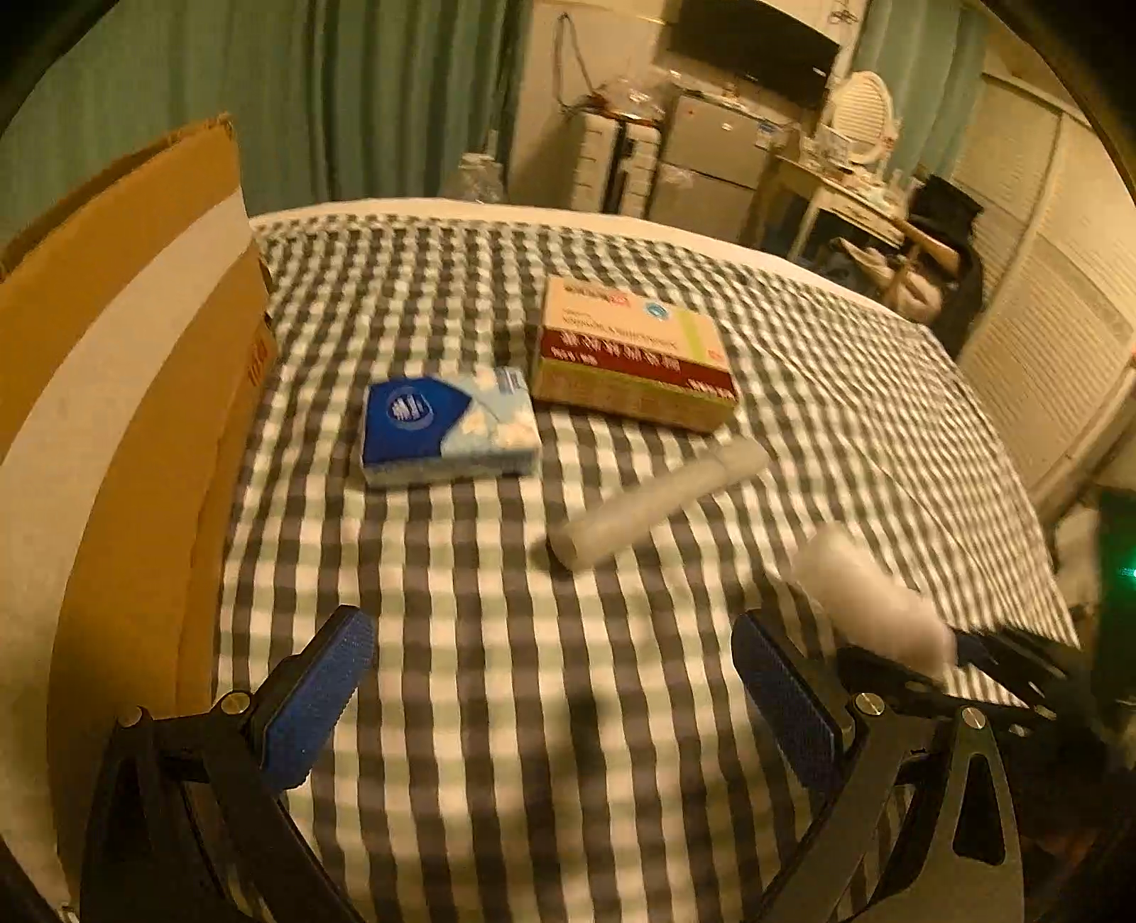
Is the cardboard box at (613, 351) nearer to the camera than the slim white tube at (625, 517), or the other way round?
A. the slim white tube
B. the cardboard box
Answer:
A.
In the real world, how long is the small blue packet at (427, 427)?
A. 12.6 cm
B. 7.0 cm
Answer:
B.
